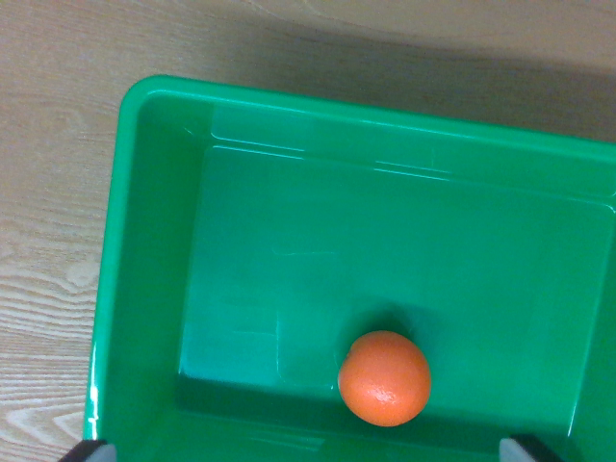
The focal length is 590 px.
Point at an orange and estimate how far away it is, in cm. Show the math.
Pixel: (383, 377)
Edges: (345, 359), (427, 400)
Size in the image = √((427 - 345)² + (400 - 359)²) = 92 px
True size ≈ 6.8 cm
Depth = focal length · true size / size in the image = 590 · 6.8 / 92 = 43.6 cm
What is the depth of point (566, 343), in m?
0.50
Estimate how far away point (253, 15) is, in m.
0.46
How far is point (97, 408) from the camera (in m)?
0.37
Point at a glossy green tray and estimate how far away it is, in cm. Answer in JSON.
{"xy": [283, 226], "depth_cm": 48.3}
